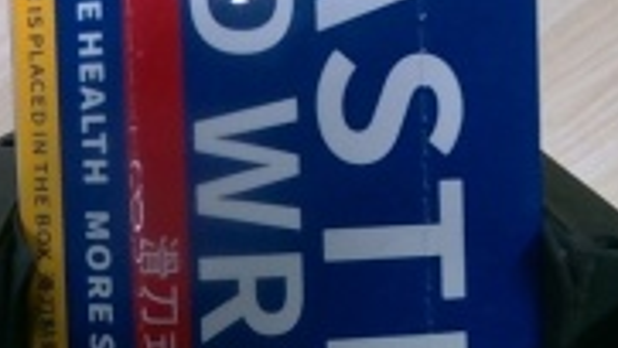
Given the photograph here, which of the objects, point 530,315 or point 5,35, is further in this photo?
point 5,35

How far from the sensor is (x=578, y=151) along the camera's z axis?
34.1cm

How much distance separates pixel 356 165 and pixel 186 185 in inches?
0.72

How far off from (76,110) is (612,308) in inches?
2.29

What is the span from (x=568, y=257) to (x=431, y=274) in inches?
0.53

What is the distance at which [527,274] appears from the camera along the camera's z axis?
0.085 meters

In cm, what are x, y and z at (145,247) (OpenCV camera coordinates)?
(-1.7, 0.8, 7.7)

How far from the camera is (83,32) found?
75mm

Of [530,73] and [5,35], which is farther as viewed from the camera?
[5,35]

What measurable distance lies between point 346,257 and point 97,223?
2.7 centimetres

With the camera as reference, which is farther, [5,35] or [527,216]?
[5,35]

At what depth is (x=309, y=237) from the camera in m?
0.080

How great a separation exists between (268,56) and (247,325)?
0.029 metres

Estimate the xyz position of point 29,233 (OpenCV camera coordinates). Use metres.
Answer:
(-0.030, 0.006, 0.076)

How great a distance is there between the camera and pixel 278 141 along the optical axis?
79mm

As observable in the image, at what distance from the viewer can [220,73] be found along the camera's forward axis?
0.253ft

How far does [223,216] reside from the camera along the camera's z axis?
0.078m

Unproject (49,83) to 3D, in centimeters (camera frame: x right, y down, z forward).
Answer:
(-2.7, -1.0, 7.5)

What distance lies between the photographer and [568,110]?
33.6 centimetres

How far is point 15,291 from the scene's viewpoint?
0.072 metres
